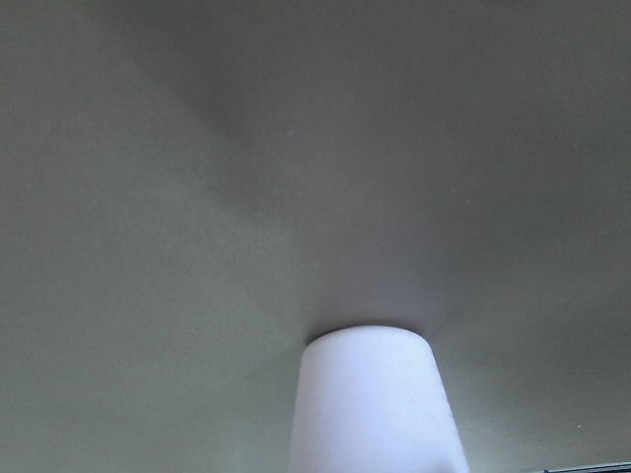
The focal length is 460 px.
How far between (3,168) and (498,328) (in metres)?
0.19

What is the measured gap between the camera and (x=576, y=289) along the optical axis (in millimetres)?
170

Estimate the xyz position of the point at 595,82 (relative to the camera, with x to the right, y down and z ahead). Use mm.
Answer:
(57, -32, 92)

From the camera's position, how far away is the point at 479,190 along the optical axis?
0.394 ft

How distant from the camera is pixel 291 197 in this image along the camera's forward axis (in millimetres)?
120

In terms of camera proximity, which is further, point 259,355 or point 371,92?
point 259,355

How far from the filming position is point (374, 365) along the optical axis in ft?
0.57

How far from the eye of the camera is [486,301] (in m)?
0.17

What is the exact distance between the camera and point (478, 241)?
140 millimetres

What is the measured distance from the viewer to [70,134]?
0.10m

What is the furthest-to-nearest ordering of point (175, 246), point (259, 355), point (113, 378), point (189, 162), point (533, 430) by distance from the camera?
1. point (533, 430)
2. point (113, 378)
3. point (259, 355)
4. point (175, 246)
5. point (189, 162)

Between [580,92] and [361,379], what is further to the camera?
[361,379]

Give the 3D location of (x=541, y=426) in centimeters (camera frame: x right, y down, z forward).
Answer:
(18.7, 15.5, 37.8)

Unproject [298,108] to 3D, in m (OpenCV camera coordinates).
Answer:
(-0.004, -0.027, 0.096)

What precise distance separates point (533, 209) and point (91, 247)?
0.13 meters

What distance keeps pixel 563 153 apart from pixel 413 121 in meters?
0.04

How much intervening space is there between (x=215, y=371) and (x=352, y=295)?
0.342 ft

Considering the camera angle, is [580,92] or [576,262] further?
[576,262]

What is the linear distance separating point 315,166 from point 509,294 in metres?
0.10

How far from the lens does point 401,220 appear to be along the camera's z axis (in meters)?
0.13

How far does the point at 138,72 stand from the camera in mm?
87

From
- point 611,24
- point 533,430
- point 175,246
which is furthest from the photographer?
point 533,430

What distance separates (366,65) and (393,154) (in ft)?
0.08
